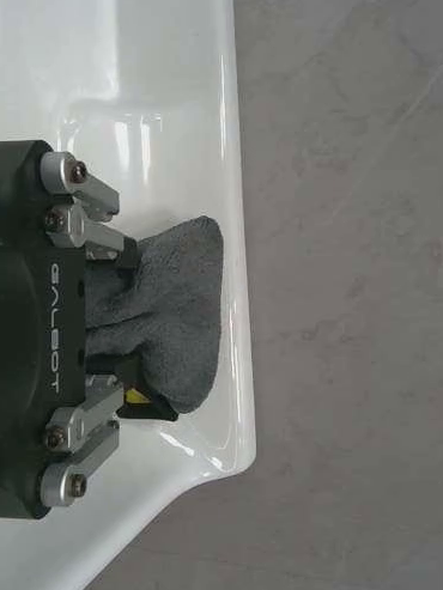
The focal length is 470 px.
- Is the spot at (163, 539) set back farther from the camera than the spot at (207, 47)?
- Yes
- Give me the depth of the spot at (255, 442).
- Approx. 30.0 cm
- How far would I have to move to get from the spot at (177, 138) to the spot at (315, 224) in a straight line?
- Approx. 9.6 cm
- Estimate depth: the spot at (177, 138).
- Approx. 27.3 cm
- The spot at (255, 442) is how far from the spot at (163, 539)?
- Approx. 11.2 cm
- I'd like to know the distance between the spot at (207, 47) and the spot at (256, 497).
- Approx. 28.4 cm
